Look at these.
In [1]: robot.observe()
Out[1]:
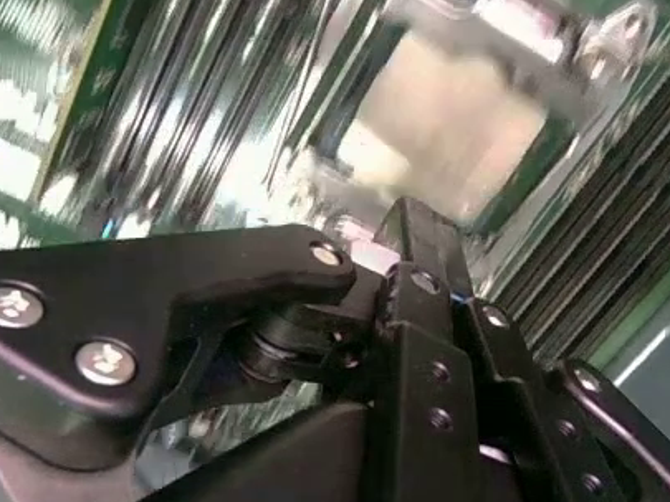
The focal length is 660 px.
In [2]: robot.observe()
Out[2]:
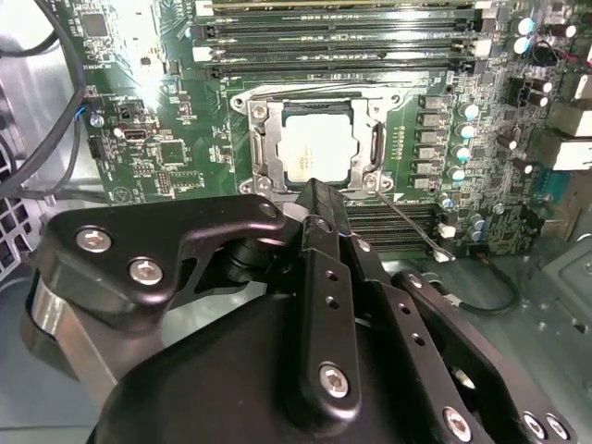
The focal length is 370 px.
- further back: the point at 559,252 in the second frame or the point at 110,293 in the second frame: the point at 559,252 in the second frame
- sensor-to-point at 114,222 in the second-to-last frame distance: 17cm
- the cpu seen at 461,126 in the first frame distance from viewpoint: 17cm
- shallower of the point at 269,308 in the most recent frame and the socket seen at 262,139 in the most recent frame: the point at 269,308 in the most recent frame
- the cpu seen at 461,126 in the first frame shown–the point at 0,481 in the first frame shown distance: 13cm
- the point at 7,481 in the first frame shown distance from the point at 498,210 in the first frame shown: 14cm
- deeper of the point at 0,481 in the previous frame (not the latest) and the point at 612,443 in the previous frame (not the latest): the point at 612,443 in the previous frame (not the latest)
